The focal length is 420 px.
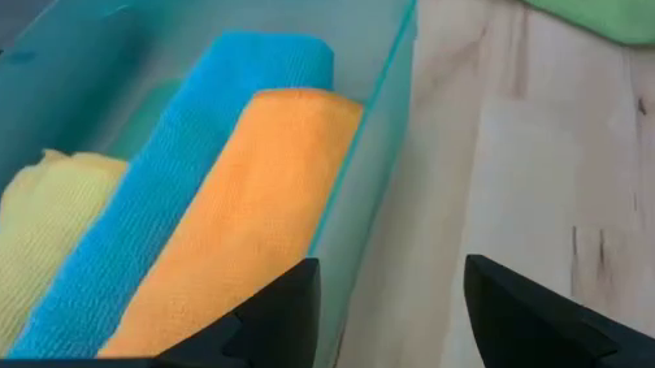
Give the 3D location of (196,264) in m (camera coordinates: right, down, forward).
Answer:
(-0.043, 0.027, 0.141)

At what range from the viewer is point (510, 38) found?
23.3cm

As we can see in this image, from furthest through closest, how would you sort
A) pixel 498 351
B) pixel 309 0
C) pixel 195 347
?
pixel 309 0, pixel 498 351, pixel 195 347

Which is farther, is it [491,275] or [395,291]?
[395,291]

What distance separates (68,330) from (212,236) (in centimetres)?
5.5

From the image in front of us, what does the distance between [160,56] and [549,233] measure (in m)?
0.243

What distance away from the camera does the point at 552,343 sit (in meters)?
0.064

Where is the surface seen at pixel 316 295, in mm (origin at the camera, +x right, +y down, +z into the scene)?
(-2, 26, 96)

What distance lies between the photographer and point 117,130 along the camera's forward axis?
256mm

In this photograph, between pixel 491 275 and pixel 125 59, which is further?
pixel 125 59

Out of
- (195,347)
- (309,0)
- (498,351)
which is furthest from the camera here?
(309,0)

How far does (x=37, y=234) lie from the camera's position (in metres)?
0.179

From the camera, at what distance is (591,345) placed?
5.8 cm

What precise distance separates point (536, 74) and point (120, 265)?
0.210m

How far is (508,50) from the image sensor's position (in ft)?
0.747

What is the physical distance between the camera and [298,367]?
0.081 metres

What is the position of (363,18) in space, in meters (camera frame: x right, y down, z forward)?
(0.018, -0.080, 0.206)

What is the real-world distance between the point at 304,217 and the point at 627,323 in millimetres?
121

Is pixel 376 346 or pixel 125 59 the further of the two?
pixel 125 59

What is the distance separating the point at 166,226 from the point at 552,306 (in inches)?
5.30

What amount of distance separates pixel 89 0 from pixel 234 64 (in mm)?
100

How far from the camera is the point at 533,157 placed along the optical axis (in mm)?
187

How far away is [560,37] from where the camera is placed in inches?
8.85
